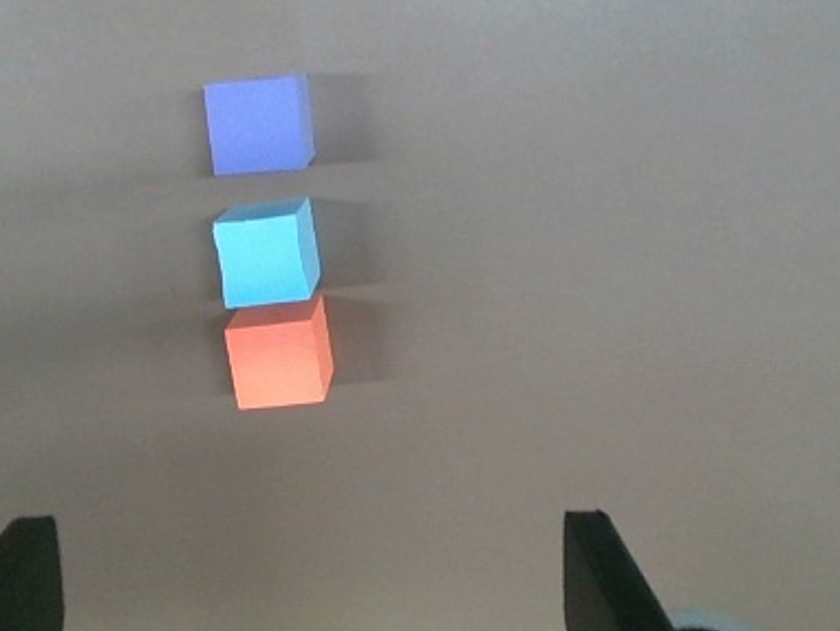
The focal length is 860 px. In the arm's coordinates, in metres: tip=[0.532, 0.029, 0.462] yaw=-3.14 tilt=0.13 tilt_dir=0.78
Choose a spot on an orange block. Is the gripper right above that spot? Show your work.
Orange block: pixel (278, 356)
Spot straight below the gripper: (408, 167)
Gap right in the picture ≈ -0.087 m
Gap up in the picture ≈ -0.122 m
Picture right, in the arm's axes = (cos(yaw), sin(yaw)) = (cos(-3.14), sin(-3.14)) = (-1.000, -0.002)
Picture up, in the arm's axes = (-sin(yaw), cos(yaw)) = (0.002, -1.000)
Move = gap right × picture right + gap up × picture up = -0.087 × (-1.000, -0.002) + (-0.122) × (0.002, -1.000) = (0.087, 0.122) m
Target = tip + move = (0.532, 0.029) + (0.087, 0.122) = (0.619, 0.151) m
Length of the move = √(0.087² + 0.122²) = 0.150 m
Lined up (within 0.02 m)? 0.150 ≥ 0.02, so no
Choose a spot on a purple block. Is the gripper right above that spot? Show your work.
Purple block: pixel (259, 124)
Spot straight below the gripper: (408, 167)
Gap right in the picture ≈ -0.094 m
Gap up in the picture ≈ 0.037 m
Picture right, in the arm's axes = (cos(yaw), sin(yaw)) = (cos(-3.14), sin(-3.14)) = (-1.000, -0.002)
Picture up, in the arm's axes = (-sin(yaw), cos(yaw)) = (0.002, -1.000)
Move = gap right × picture right + gap up × picture up = -0.094 × (-1.000, -0.002) + 0.037 × (0.002, -1.000) = (0.094, -0.037) m
Target = tip + move = (0.532, 0.029) + (0.094, -0.037) = (0.626, -0.008) m
Length of the move = √(0.094² + (-0.037)²) = 0.101 m
Lined up (within 0.02 m)? 0.101 ≥ 0.02, so no
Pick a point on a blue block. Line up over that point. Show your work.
Blue block: pixel (265, 250)
Spot straight below the gripper: (408, 167)
Gap right in the picture ≈ -0.093 m
Gap up in the picture ≈ -0.047 m
Picture right, in the arm's axes = (cos(yaw), sin(yaw)) = (cos(-3.14), sin(-3.14)) = (-1.000, -0.002)
Picture up, in the arm's axes = (-sin(yaw), cos(yaw)) = (0.002, -1.000)
Move = gap right × picture right + gap up × picture up = -0.093 × (-1.000, -0.002) + (-0.047) × (0.002, -1.000) = (0.093, 0.047) m
Target = tip + move = (0.532, 0.029) + (0.093, 0.047) = (0.625, 0.076) m
Length of the move = √(0.093² + 0.047²) = 0.104 m
Lined up before the move (within 0.02 m)? 0.104 ≥ 0.02, so no
